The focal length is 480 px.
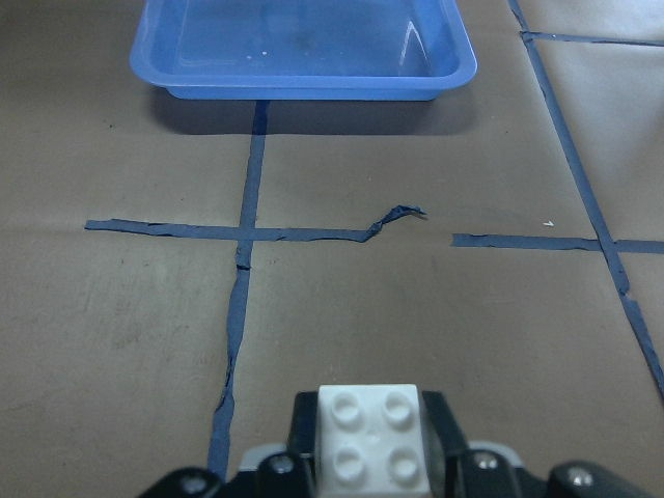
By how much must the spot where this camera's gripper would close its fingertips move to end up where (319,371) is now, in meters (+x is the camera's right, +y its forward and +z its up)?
(-0.020, 0.103, -0.009)

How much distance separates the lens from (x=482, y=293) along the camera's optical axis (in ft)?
0.97

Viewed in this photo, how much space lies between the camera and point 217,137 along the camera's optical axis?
358 mm

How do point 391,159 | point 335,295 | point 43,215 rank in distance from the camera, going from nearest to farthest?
point 335,295
point 43,215
point 391,159

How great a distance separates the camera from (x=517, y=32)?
0.46 metres

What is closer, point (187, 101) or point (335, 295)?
point (335, 295)

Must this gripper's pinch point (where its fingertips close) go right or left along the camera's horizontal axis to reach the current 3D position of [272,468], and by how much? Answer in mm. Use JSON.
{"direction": "left", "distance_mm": 26}

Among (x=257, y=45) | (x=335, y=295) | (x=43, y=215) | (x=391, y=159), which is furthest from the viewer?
(x=257, y=45)

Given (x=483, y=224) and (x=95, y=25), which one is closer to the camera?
(x=483, y=224)

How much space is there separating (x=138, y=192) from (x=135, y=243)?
0.138 ft

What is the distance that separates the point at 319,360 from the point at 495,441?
0.329ft

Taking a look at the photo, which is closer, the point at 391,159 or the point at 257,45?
the point at 391,159

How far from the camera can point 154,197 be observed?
1.061 ft

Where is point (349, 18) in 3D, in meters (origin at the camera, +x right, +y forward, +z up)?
(0.014, 0.458, 0.219)

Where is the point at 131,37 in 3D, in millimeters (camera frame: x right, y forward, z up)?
(-178, 423, 186)

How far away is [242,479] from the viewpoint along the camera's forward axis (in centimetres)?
11.7

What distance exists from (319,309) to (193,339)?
7.3 centimetres

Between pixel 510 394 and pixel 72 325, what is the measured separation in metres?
0.25

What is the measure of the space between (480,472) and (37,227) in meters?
0.30

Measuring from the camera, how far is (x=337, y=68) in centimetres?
41.3

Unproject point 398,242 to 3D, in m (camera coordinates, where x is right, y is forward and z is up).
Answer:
(0.042, 0.315, 0.004)

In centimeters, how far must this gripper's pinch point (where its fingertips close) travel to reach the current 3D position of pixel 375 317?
12.5

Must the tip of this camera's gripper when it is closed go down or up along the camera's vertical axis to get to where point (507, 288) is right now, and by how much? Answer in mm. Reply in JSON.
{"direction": "up", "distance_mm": 33}

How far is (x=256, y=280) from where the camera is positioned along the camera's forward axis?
11.53 inches

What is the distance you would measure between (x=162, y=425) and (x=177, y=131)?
214 millimetres

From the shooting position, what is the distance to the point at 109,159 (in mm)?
341

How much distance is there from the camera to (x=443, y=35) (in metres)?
0.40
